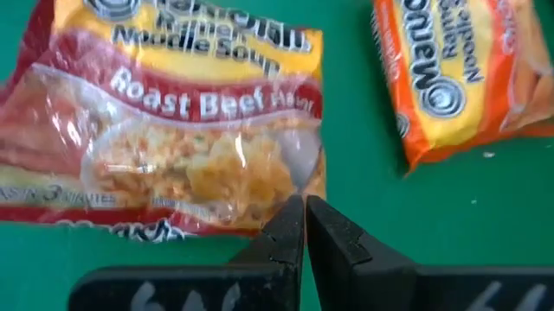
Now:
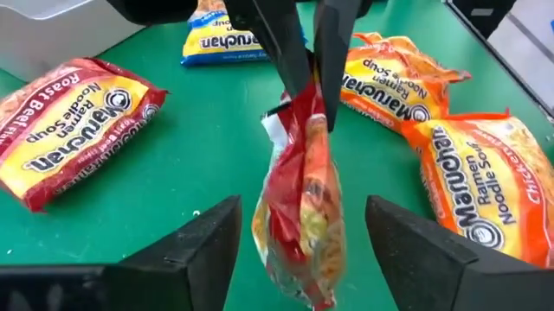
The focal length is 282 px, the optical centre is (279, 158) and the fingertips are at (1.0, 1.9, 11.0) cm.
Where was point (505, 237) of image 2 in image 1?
[466, 98]
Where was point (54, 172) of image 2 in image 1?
out of view
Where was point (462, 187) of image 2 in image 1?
[425, 36]
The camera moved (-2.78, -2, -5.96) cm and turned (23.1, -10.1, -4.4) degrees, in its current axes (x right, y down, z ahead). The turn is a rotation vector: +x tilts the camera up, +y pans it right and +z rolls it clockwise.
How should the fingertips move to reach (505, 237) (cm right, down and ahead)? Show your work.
In image 1: (466, 98)
Lens distortion: small
With the camera's turn undone = (466, 98) rotated by (-23.1, 10.1, 4.4) degrees = (550, 232)
Disparity in x = 550 - 505 = 45 px
Pixels from centre = 550 - 279 = 271 px
Depth = (focal length * move right - pixels from centre * move ahead) / disparity = (282 * (-2.78) - 271 * (-5.96)) / 45 = (-783.96 - (-1615.16)) / 45 = 831.2 / 45 = 18.5 cm
Right of the camera ≈ 15.0 cm
Down from the camera ≈ 5.3 cm
From the fingertips = (right, down, depth) - fingertips = (15.0, 5.3, 18.5) - (1.0, 1.9, 11.0) = (14.0, 3.4, 7.5) cm
If I closed now, would that point be between the fingertips? no
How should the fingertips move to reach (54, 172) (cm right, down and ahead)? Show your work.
In image 1: out of view, so can't triangulate
Depth by eye ≈ 19.8 cm
Right of the camera ≈ -16.1 cm
Down from the camera ≈ 1.0 cm
From the fingertips = (right, down, depth) - fingertips = (-16.1, 1.0, 19.8) - (1.0, 1.9, 11.0) = (-17.1, -0.9, 8.8) cm
If I closed now, would that point be between the fingertips? no
